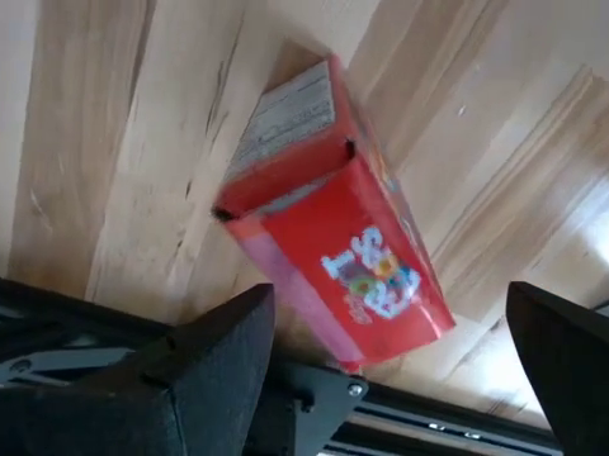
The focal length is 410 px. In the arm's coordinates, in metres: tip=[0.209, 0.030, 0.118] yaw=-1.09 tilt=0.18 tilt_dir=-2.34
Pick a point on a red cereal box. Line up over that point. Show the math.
Red cereal box: at (336, 265)
Where the gripper would land: (395, 293)
Offset right in the image ≈ -0.015 m
Offset up in the image ≈ 0.009 m
Image right, in the arm's axes = (cos(yaw), sin(yaw)) = (cos(-1.09), sin(-1.09)) = (0.462, -0.887)
Image up, in the arm's axes = (-sin(yaw), cos(yaw)) = (0.887, 0.462)
Move = offset right × image right + offset up × image up = -0.015 × (0.462, -0.887) + 0.009 × (0.887, 0.462) = (0.001, 0.017) m
Goal = tip + move = (0.209, 0.030) + (0.001, 0.017) = (0.210, 0.047) m
Distance to move = √(0.001² + 0.017²) = 0.017 m
Lined up before the move (within 0.02 m)? 0.017 < 0.02, so yes
